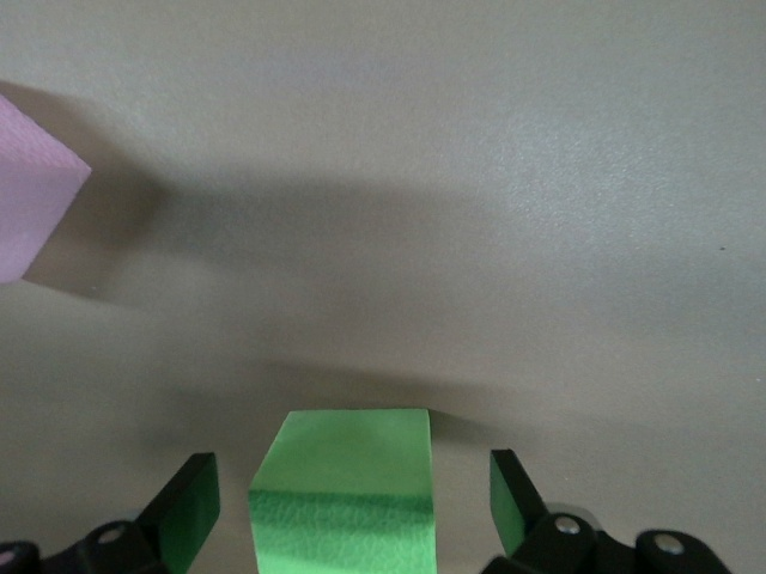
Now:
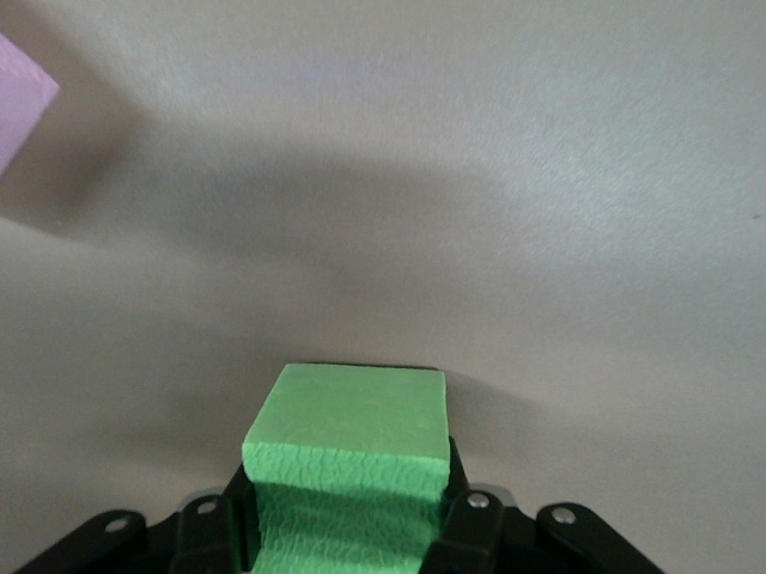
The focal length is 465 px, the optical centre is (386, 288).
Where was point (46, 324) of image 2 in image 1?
[79, 376]
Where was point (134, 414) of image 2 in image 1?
[164, 455]
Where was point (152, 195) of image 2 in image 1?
[173, 254]
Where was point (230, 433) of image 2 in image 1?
[254, 468]
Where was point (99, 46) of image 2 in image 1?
[121, 124]
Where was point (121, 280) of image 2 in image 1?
[147, 332]
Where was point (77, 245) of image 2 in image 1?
[106, 303]
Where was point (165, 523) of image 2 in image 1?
on the gripper
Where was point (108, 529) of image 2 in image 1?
on the gripper
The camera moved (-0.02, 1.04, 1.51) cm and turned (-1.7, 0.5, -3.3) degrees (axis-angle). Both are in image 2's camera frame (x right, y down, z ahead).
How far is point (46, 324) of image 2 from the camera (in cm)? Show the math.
Match in image 1: (79, 376)
Lens distortion: small
Corrected for the turn = (79, 376) rotated by (1.7, -0.5, 3.3) degrees = (70, 344)
Disparity in x = 70 - 46 = 24 px
Pixels from centre = 70 - 386 = -316 px
Depth = (focal length * move right - pixels from centre * move ahead) / disparity = (465 * (-0.02) - (-316) * 1.51) / 24 = (-9.3 - (-477.16)) / 24 = 467.86 / 24 = 19.5 cm
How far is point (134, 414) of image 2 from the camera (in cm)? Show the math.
Match in image 1: (164, 455)
Lens distortion: small
Corrected for the turn = (164, 455) rotated by (1.7, -0.5, 3.3) degrees = (152, 427)
Disparity in x = 152 - 134 = 18 px
Pixels from centre = 152 - 386 = -234 px
Depth = (focal length * move right - pixels from centre * move ahead) / disparity = (465 * (-0.02) - (-234) * 1.51) / 18 = (-9.3 - (-353.34)) / 18 = 344.04 / 18 = 19.1 cm
